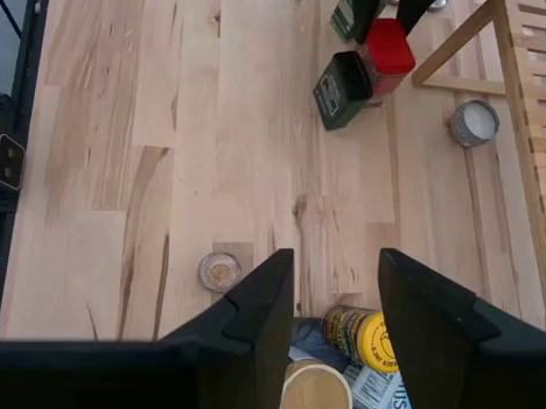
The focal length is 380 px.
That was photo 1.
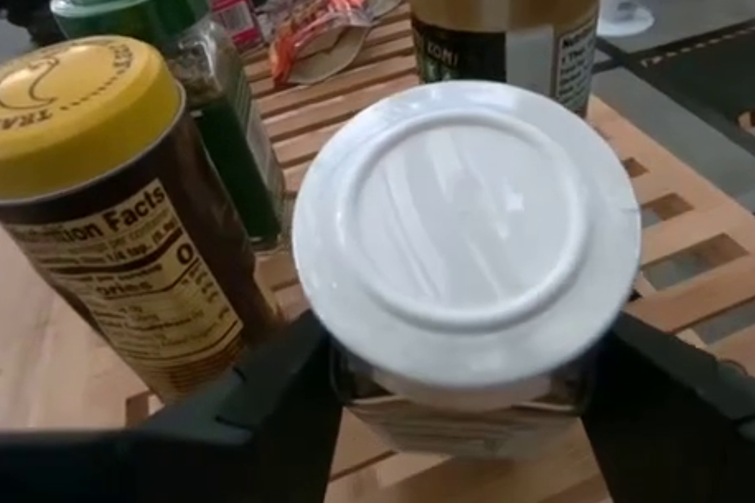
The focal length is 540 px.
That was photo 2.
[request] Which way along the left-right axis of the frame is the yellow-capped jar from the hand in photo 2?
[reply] left
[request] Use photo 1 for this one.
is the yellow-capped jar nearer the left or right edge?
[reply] right
